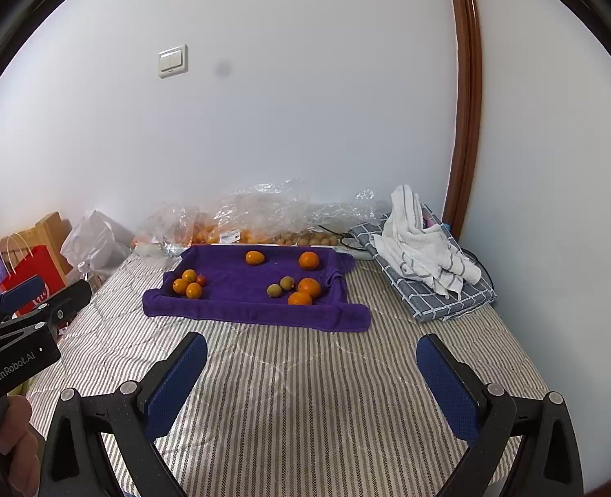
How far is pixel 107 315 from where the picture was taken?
0.387 meters

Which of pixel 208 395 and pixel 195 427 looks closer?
pixel 195 427

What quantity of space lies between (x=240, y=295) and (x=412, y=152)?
575 millimetres

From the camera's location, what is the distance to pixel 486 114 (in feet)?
1.548

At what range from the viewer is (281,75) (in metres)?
0.522

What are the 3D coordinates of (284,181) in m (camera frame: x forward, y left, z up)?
(0.663, 0.057, 0.182)

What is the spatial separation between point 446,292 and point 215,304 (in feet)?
1.370

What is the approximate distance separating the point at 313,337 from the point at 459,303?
0.281 m

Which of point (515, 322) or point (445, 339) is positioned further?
point (515, 322)

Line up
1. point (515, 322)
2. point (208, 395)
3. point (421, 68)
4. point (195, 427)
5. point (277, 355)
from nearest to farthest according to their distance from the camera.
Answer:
point (195, 427), point (208, 395), point (277, 355), point (515, 322), point (421, 68)

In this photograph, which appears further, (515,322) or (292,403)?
(515,322)

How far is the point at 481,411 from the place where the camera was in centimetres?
5.1

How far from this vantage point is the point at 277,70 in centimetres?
51.4

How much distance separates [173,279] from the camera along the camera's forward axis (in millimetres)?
457

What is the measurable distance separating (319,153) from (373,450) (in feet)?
2.084

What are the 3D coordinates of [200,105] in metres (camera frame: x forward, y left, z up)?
(0.549, 0.280, 0.381)

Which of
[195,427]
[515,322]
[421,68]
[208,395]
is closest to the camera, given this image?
[195,427]

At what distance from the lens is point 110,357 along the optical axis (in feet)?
0.981

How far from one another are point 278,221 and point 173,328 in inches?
14.33

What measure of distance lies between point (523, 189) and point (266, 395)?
24.76 inches

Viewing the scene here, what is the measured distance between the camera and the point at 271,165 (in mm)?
642

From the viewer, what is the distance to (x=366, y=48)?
1.579ft

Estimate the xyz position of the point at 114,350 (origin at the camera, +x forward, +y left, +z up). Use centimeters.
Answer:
(31.6, 33.2, -16.8)
